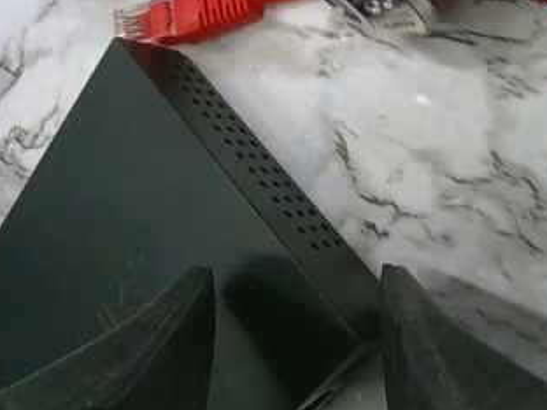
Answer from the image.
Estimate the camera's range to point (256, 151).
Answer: 17.5 cm
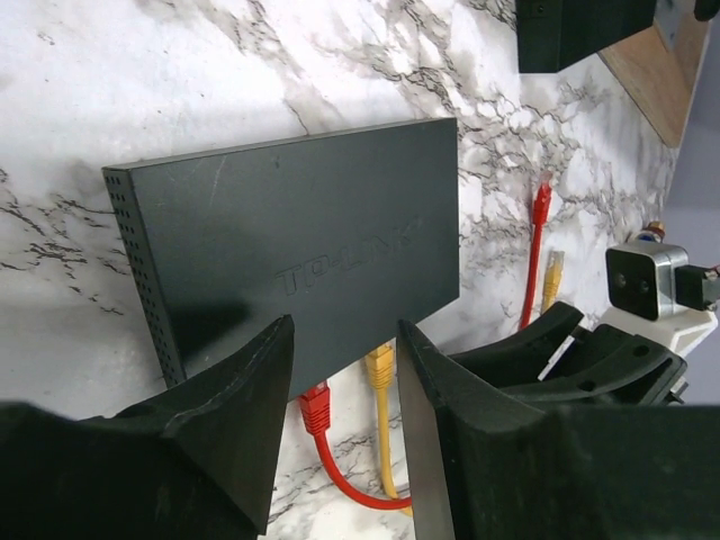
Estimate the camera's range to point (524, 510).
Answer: 4.7 cm
